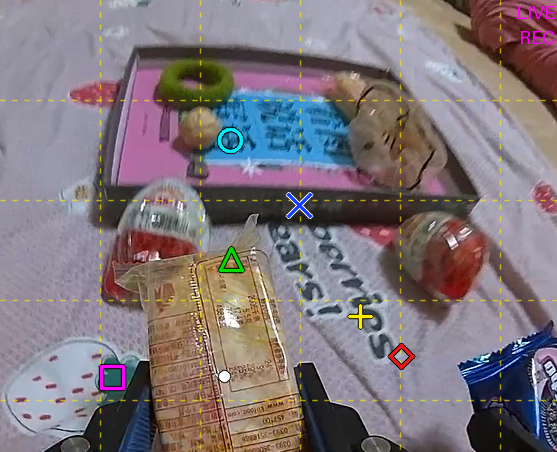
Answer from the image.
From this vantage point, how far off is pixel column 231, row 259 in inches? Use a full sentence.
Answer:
The z-distance from the camera to pixel column 231, row 259 is 4.5 inches.
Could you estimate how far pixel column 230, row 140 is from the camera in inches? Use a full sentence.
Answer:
Measured from the camera, pixel column 230, row 140 is 13.1 inches away.
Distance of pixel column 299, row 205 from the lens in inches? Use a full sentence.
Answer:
The range from the camera to pixel column 299, row 205 is 11.0 inches.
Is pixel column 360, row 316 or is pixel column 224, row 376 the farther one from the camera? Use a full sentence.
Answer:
Of pixel column 360, row 316 and pixel column 224, row 376, the camera is farther from pixel column 360, row 316.
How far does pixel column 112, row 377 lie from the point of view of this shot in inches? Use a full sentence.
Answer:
The range from the camera to pixel column 112, row 377 is 6.9 inches.
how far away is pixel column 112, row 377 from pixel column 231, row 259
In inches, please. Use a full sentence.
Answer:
A straight line from pixel column 231, row 259 to pixel column 112, row 377 would be 4.5 inches long.
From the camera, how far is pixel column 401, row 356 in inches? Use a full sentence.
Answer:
The distance between the lens and pixel column 401, row 356 is 8.5 inches.
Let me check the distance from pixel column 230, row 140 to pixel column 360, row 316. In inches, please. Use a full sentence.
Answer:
As the crow flies, pixel column 230, row 140 to pixel column 360, row 316 is 7.4 inches.
